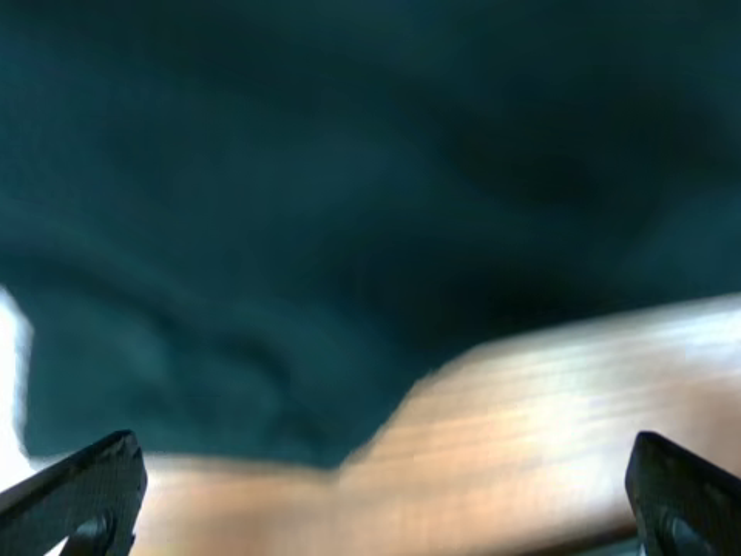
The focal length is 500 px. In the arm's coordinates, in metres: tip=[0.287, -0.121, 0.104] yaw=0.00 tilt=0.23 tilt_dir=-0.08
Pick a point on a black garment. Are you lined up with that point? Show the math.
Black garment: pixel (284, 193)
Where the gripper would land: (319, 231)
Gap right in the image ≈ -0.013 m
Gap up in the image ≈ 0.016 m
Image right, in the arm's axes = (cos(yaw), sin(yaw)) = (cos(0.00), sin(0.00)) = (1.000, 0.000)
Image up, in the arm's axes = (-sin(yaw), cos(yaw)) = (0.000, 1.000)
Move = gap right × image right + gap up × image up = -0.013 × (1.000, 0.000) + 0.016 × (0.000, 1.000) = (-0.013, 0.016) m
New position = tip + move = (0.287, -0.121) + (-0.013, 0.016) = (0.274, -0.105) m
Distance to move = √((-0.013)² + 0.016²) = 0.021 m
Lined up (within 0.02 m)? 0.021 ≥ 0.02, so no
